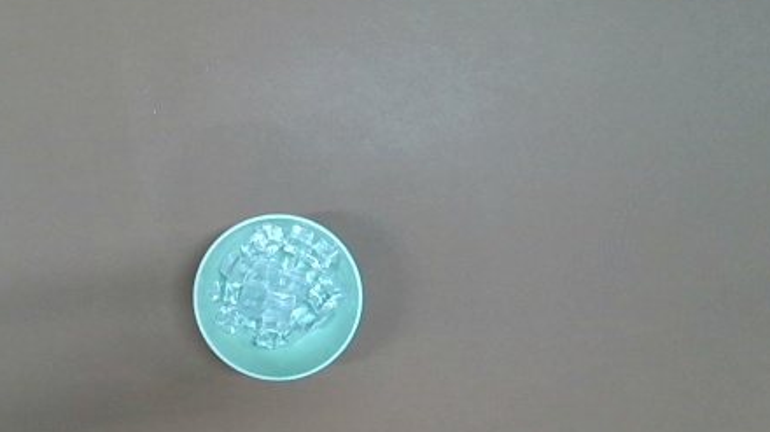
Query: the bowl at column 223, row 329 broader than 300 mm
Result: No
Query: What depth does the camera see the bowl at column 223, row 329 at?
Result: 0.567 m
